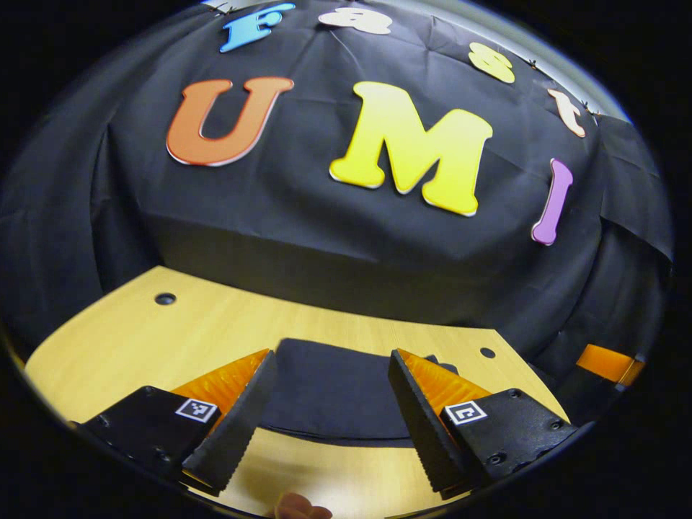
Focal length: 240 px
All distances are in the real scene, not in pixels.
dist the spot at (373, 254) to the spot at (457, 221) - 8.5 inches
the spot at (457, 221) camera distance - 19.0 inches
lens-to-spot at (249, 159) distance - 17.2 inches
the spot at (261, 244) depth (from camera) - 19.8 inches
